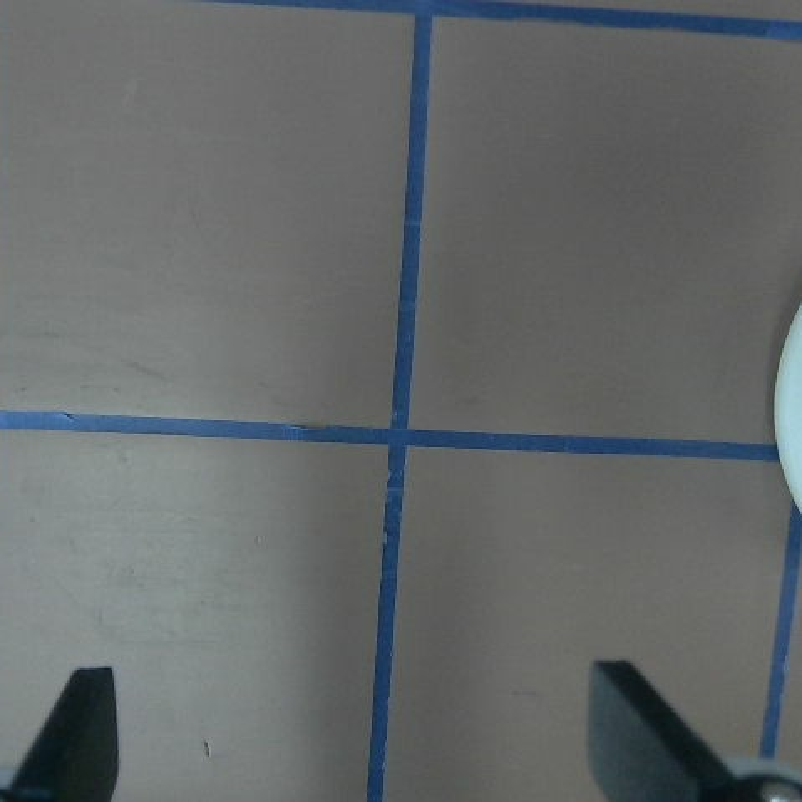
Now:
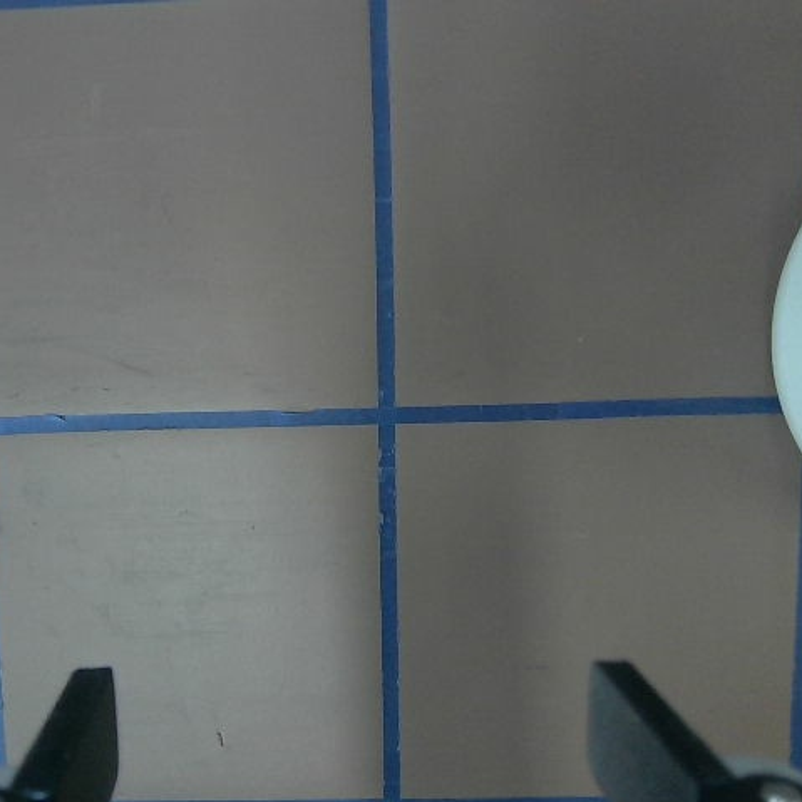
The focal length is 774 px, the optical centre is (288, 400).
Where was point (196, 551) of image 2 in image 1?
[197, 560]
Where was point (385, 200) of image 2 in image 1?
[415, 222]
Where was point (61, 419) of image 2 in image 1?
[68, 417]
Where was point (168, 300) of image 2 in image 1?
[188, 305]
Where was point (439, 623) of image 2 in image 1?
[433, 645]
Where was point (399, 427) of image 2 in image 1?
[409, 449]
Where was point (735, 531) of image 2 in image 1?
[723, 571]
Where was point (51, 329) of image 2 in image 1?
[64, 324]
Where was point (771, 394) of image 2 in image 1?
[768, 442]
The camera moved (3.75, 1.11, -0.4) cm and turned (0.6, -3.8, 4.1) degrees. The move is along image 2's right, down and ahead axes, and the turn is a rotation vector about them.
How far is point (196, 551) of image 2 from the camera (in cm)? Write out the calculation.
Match in image 1: (197, 560)
Lens distortion: small
Corrected for the turn = (197, 560) rotated by (-0.6, 3.8, -4.1) degrees = (260, 572)
Disparity in x = 260 - 196 = 64 px
Pixels from centre = 260 - 288 = -28 px
Depth = (focal length · move right - pixels from centre · move ahead) / disparity = (774 · 3.75 - (-28) · (-0.4)) / 64 = (2902.5 - 11.2) / 64 = 2891.3 / 64 = 45.2 cm
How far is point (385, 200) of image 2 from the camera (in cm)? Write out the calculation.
Match in image 1: (415, 222)
Lens distortion: small
Corrected for the turn = (415, 222) rotated by (-0.6, 3.8, -4.1) degrees = (455, 218)
Disparity in x = 455 - 385 = 70 px
Pixels from centre = 455 - 288 = 167 px
Depth = (focal length · move right - pixels from centre · move ahead) / disparity = (774 · 3.75 - 167 · (-0.4)) / 70 = (2902.5 - (-66.8)) / 70 = 2969.3 / 70 = 42.4 cm
